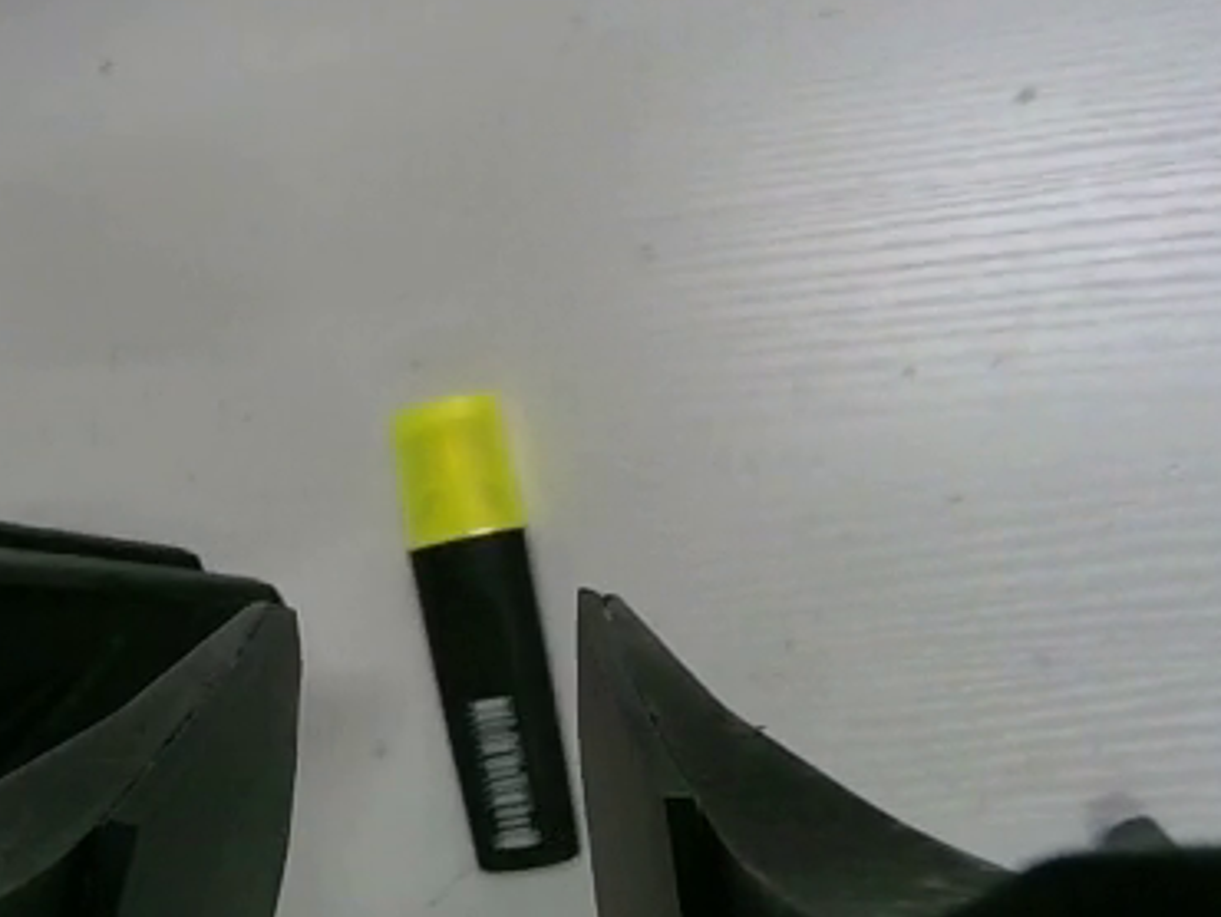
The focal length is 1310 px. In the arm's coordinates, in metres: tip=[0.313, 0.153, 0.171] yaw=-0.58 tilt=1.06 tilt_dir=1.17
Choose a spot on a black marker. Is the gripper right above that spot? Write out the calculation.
Black marker: pixel (463, 512)
Spot straight below the gripper: (662, 646)
Error right in the picture ≈ -0.041 m
Error up in the picture ≈ 0.029 m
Picture right, in the arm's axes = (cos(yaw), sin(yaw)) = (cos(-0.58), sin(-0.58)) = (0.836, -0.548)
Picture up, in the arm's axes = (-sin(yaw), cos(yaw)) = (0.548, 0.836)
Move = error right × picture right + error up × picture up = -0.041 × (0.836, -0.548) + 0.029 × (0.548, 0.836) = (-0.018, 0.047) m
New position = tip + move = (0.313, 0.153) + (-0.018, 0.047) = (0.295, 0.200) m
Distance to move = √((-0.018)² + 0.047²) = 0.050 m
Lined up (within 0.02 m)? 0.050 ≥ 0.02, so no
